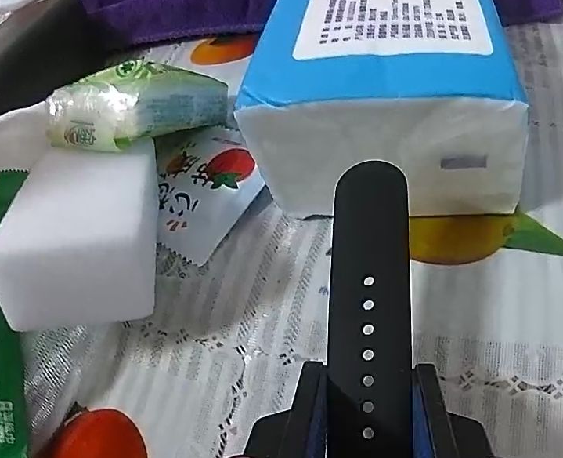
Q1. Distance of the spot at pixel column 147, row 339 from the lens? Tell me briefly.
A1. The spot at pixel column 147, row 339 is at a depth of 6.5 inches.

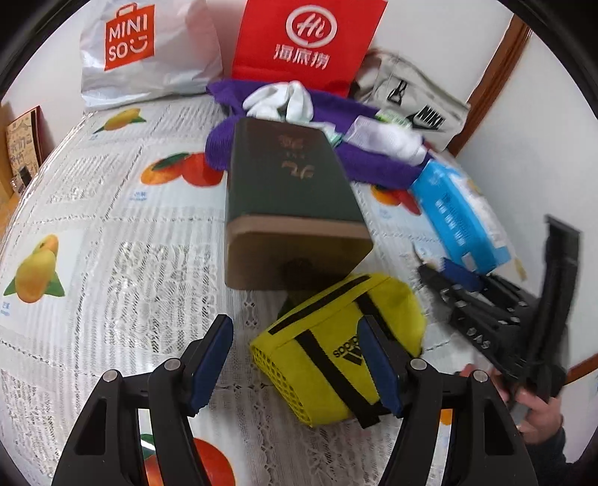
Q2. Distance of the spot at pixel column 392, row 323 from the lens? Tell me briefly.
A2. The spot at pixel column 392, row 323 is at a depth of 5.5 inches.

